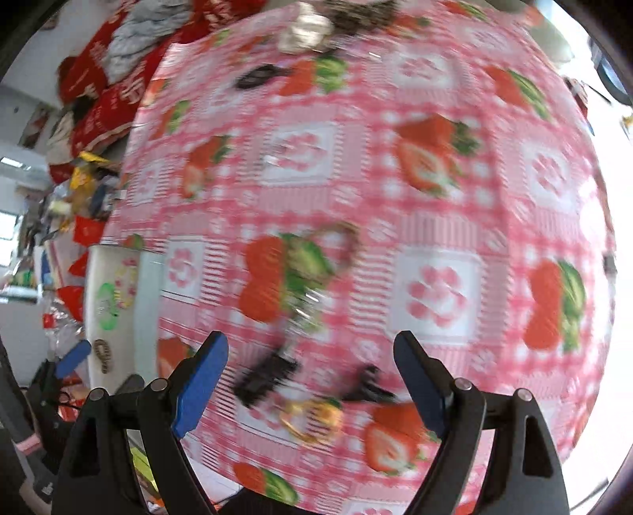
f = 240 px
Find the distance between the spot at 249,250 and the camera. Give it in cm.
22.1cm

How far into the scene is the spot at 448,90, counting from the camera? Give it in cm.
17.0cm

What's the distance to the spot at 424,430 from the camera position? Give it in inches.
6.0in

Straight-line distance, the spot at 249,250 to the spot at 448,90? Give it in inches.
10.4in

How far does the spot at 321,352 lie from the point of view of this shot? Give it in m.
0.190m

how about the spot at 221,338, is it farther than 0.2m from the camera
nope

